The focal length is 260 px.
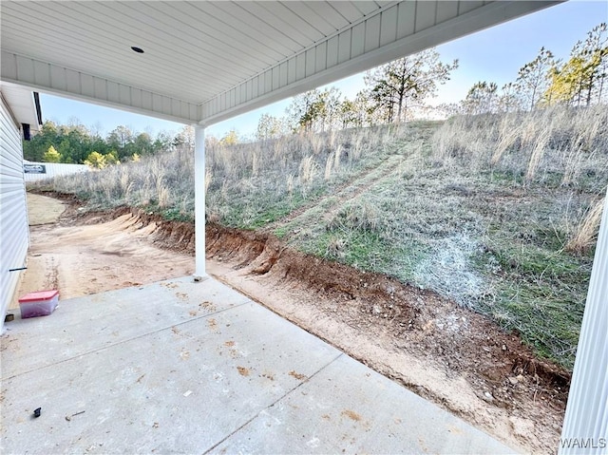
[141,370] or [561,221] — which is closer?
[141,370]

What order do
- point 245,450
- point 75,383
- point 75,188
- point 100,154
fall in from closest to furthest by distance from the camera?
point 245,450
point 75,383
point 75,188
point 100,154

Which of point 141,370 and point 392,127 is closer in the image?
point 141,370

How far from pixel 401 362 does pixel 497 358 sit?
81cm

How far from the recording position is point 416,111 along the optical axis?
7094 millimetres

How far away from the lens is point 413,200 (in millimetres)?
4332

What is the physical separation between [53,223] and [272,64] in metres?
10.5

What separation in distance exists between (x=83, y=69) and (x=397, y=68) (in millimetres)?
7135

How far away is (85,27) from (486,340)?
14.4 feet

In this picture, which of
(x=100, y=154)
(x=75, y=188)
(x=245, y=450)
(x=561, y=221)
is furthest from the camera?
(x=100, y=154)

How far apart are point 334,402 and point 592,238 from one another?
10.3 feet

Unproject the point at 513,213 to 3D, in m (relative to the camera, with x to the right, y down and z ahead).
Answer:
(2.78, -0.19, 3.41)

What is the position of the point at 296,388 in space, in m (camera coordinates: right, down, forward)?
(-0.05, 1.20, 1.92)

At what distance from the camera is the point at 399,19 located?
1737 millimetres

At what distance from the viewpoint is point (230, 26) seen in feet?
6.63

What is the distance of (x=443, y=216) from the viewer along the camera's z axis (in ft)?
12.6

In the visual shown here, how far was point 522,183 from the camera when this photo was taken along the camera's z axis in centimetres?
378

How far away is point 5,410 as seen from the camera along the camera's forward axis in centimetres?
161

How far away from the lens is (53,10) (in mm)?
1907

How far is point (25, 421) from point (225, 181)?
20.6 ft

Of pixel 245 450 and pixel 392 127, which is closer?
pixel 245 450

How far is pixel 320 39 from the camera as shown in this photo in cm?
217

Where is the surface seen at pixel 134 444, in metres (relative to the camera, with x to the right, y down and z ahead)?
(-0.96, 1.22, 1.45)
